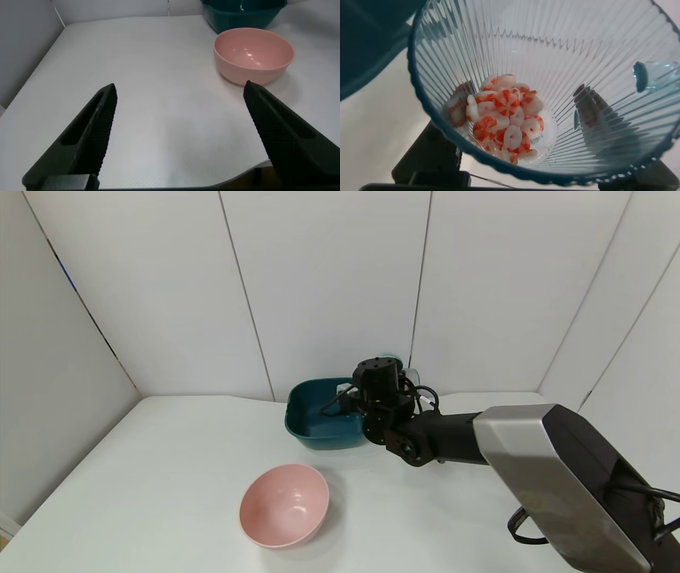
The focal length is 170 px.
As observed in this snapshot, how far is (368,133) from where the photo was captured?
173mm
